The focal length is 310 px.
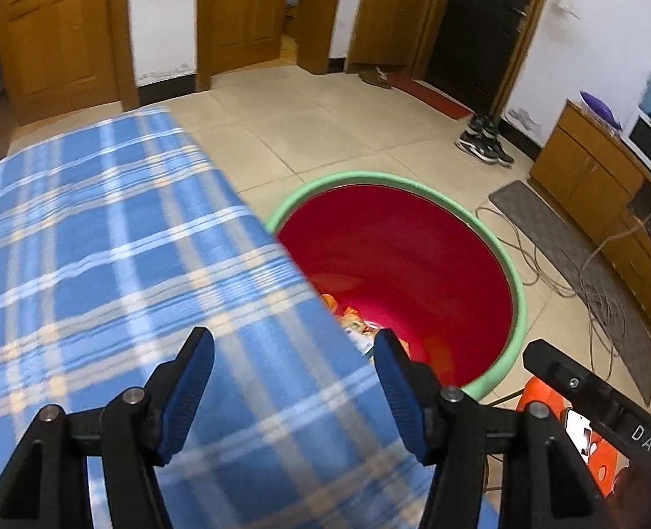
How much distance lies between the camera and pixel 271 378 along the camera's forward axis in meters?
0.164

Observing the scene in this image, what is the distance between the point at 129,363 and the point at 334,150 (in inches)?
52.19

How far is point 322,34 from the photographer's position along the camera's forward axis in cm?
177.6

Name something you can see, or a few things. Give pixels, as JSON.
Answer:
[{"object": "wooden cabinet", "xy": [607, 184]}]

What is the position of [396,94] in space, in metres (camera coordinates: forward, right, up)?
(1.980, 0.534, 1.205)

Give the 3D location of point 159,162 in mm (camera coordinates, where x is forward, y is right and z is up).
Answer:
(257, -156, 97)

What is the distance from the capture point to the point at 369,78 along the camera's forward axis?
2028 mm

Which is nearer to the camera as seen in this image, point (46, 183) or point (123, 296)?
point (123, 296)

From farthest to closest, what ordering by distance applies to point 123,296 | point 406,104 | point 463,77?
point 463,77 → point 406,104 → point 123,296

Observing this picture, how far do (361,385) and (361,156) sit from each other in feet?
4.263

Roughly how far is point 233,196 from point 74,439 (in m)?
0.220

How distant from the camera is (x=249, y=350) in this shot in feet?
0.561

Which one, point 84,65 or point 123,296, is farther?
point 84,65

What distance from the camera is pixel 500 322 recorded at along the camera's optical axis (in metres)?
0.254

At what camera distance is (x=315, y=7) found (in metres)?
1.666

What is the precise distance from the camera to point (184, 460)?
125mm

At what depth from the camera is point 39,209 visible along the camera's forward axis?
0.636ft

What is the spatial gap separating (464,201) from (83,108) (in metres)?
2.168
